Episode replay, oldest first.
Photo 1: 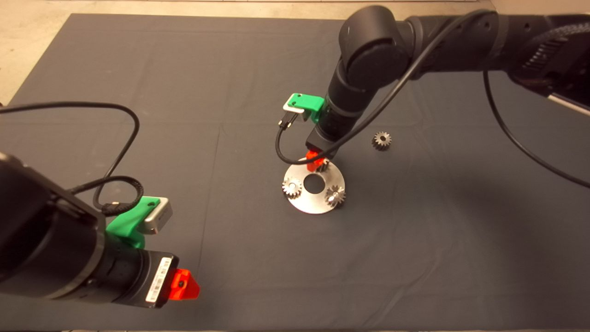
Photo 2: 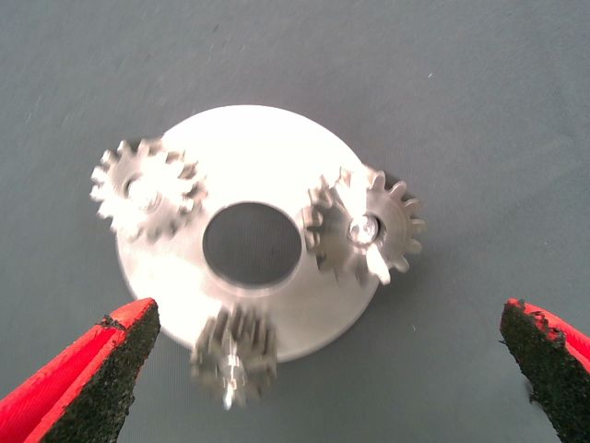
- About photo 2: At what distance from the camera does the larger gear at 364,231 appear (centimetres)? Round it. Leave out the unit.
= 15
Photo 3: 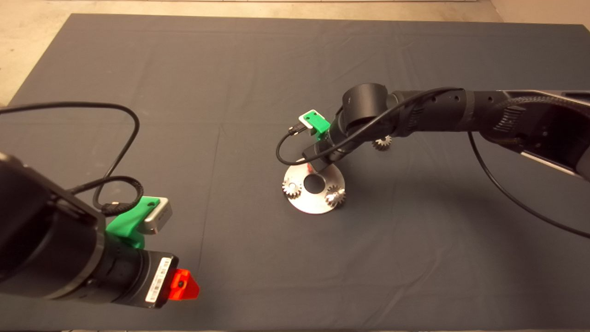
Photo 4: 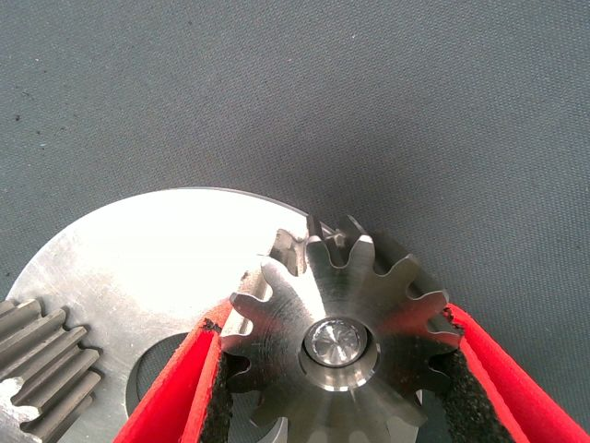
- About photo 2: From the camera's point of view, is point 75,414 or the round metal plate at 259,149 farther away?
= round metal plate at 259,149
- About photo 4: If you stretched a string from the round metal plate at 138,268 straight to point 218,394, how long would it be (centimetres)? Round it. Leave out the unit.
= 5
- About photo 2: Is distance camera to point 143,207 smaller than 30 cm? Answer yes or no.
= Yes.
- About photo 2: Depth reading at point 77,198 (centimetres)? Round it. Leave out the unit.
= 18
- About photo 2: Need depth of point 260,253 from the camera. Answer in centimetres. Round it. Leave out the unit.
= 19
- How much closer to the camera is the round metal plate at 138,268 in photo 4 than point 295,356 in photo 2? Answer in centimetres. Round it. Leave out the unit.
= 10
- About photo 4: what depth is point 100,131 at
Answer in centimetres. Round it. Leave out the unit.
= 11
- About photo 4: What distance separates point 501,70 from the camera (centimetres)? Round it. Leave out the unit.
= 11
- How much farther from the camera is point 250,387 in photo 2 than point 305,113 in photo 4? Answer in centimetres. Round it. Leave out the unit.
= 7
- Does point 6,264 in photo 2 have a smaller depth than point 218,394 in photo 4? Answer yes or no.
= No.
